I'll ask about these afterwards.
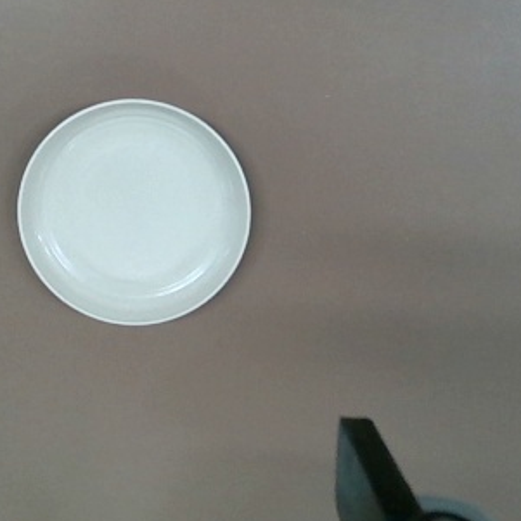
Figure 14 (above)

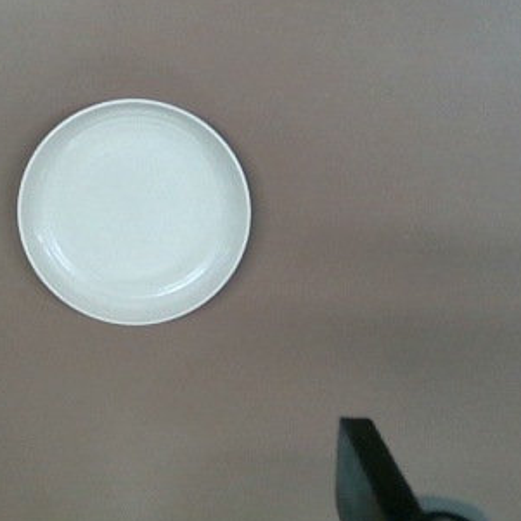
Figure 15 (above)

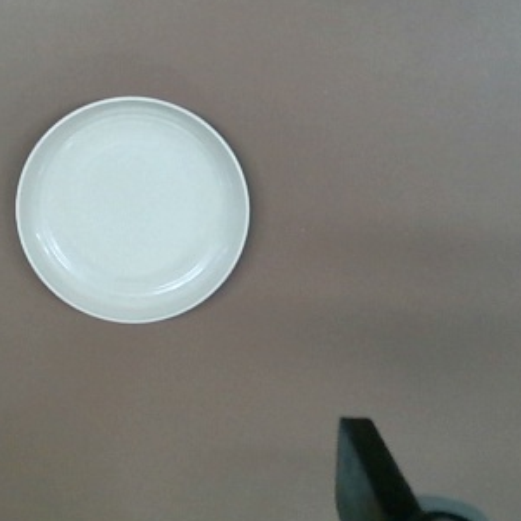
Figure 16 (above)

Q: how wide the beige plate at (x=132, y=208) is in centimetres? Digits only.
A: 20.0
